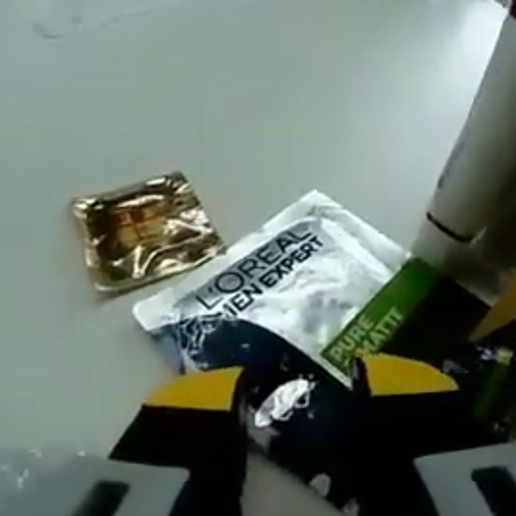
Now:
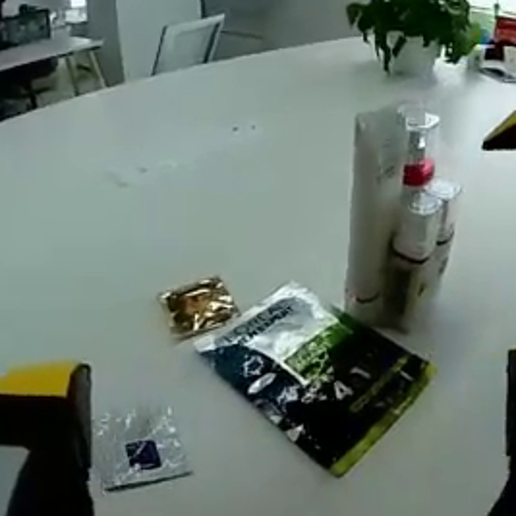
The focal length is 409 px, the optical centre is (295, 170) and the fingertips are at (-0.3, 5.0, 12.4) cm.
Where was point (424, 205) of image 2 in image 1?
out of view
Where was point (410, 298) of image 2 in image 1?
out of view
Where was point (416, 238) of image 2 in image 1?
out of view
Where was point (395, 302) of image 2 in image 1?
[507, 240]
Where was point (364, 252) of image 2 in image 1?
[490, 154]
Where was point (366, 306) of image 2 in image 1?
[464, 245]
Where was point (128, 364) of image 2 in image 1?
[13, 341]
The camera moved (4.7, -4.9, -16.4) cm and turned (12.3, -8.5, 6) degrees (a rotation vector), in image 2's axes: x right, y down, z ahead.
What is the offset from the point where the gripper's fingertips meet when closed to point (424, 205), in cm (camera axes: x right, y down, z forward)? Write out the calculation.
In image 1: out of view, so can't triangulate
Estimated depth ≈ 27.3 cm
Right of the camera ≈ 9.0 cm
Down from the camera ≈ 2.5 cm
From the fingertips = (right, down, depth) − fingertips = (9.0, 2.5, 27.3) − (-0.3, 5.0, 12.4) = (9.3, -2.5, 14.9) cm
Would the fingertips close on that exact spot? no
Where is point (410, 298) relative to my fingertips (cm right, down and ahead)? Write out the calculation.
In image 1: out of view, so can't triangulate
Estimated depth ≈ 29.7 cm
Right of the camera ≈ 9.0 cm
Down from the camera ≈ 10.0 cm
From the fingertips = (right, down, depth) − fingertips = (9.0, 10.0, 29.7) − (-0.3, 5.0, 12.4) = (9.3, 5.0, 17.3) cm
Would the fingertips close on that exact spot? no
